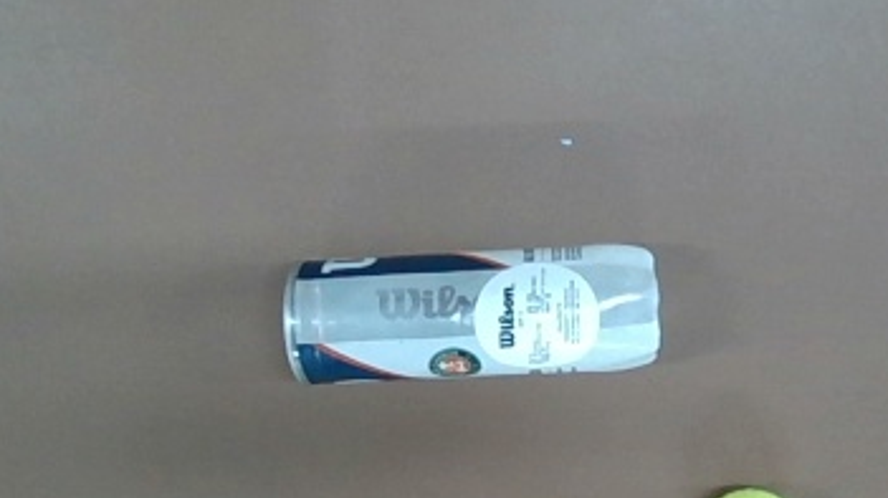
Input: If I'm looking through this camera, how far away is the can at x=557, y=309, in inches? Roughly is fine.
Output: 21
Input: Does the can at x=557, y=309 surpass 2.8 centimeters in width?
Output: yep
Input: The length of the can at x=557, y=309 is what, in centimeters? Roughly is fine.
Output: 21
